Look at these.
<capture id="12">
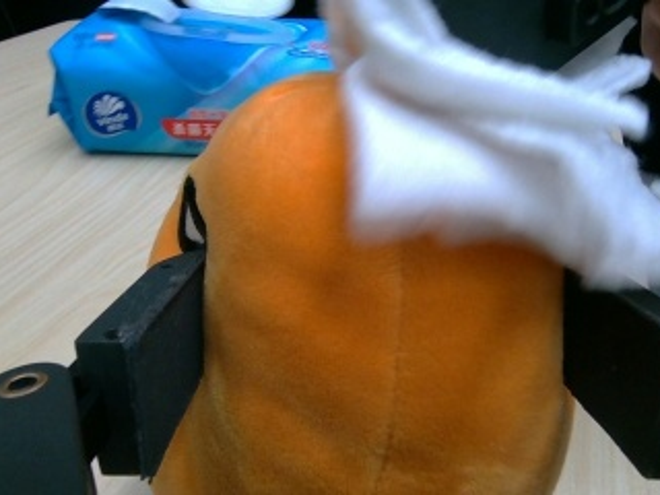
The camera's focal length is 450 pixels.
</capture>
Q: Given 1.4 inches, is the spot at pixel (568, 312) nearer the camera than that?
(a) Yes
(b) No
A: b
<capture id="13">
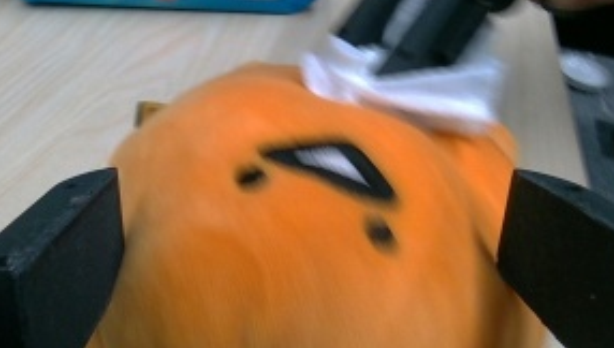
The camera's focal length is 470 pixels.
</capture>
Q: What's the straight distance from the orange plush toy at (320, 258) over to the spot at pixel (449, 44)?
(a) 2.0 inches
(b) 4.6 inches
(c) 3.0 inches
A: c
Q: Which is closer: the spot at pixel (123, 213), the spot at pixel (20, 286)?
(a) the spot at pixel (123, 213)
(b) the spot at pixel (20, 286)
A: b
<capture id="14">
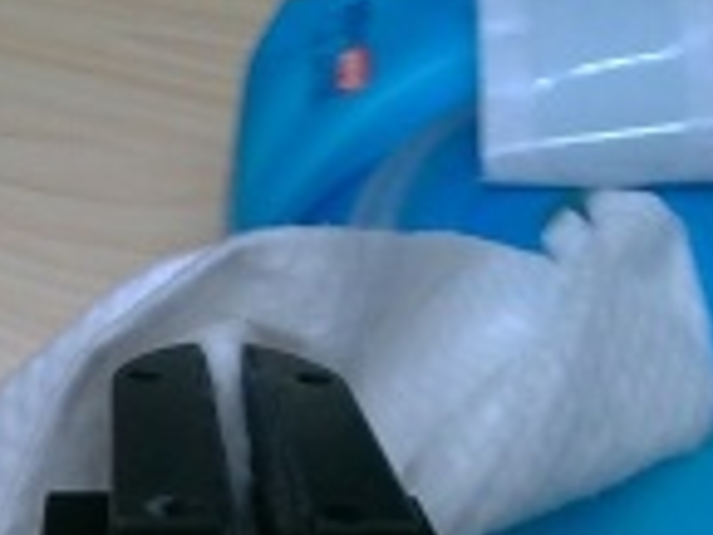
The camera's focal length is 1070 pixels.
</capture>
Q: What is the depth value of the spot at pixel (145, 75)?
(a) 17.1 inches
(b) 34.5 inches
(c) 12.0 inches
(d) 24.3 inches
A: c
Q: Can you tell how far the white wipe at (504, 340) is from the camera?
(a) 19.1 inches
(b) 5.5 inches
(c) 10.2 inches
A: b
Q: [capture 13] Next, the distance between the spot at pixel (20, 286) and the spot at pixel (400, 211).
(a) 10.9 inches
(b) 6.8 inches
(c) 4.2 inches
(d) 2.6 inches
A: d
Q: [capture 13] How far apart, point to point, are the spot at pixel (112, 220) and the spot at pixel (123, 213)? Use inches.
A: 0.6 inches.
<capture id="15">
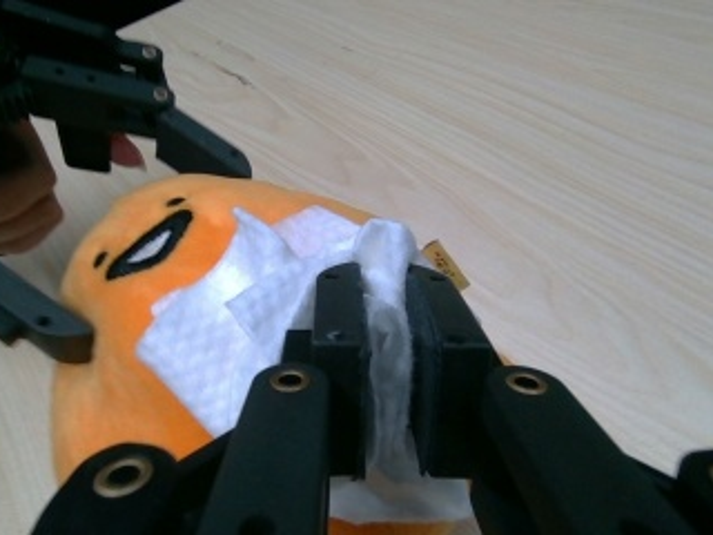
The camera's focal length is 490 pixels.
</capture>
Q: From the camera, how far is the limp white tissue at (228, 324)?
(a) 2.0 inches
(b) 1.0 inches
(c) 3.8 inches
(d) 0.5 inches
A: c
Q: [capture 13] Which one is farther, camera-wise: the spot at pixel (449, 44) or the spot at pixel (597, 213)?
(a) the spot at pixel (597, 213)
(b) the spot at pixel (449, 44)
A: b
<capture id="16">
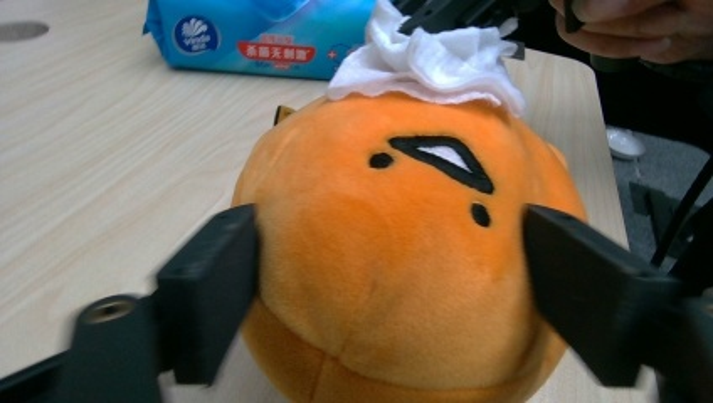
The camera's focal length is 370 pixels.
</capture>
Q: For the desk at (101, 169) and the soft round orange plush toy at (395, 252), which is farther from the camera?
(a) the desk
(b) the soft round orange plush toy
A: a
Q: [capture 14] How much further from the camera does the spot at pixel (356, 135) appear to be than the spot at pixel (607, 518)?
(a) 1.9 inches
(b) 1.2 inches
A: b
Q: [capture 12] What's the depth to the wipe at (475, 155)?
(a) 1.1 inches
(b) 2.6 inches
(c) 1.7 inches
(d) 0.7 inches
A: b
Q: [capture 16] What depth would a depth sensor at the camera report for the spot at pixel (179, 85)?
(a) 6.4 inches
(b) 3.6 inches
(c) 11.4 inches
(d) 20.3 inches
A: c
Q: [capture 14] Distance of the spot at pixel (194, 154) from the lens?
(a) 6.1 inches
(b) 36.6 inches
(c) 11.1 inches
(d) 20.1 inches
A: c
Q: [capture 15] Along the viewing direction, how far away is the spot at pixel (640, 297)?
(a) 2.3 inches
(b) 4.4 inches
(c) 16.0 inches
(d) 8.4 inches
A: d
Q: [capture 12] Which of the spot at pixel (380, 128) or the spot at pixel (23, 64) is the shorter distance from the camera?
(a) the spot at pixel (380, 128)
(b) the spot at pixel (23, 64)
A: a
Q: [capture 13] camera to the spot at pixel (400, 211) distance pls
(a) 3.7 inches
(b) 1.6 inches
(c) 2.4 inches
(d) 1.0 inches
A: a
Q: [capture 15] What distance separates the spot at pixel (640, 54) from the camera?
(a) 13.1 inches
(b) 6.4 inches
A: a
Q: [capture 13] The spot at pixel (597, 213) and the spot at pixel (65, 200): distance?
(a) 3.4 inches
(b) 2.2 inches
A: a
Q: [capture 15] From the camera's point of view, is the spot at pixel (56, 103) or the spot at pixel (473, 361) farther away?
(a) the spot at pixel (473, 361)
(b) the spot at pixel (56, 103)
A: b
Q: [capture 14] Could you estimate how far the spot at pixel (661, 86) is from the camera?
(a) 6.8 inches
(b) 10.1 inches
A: a
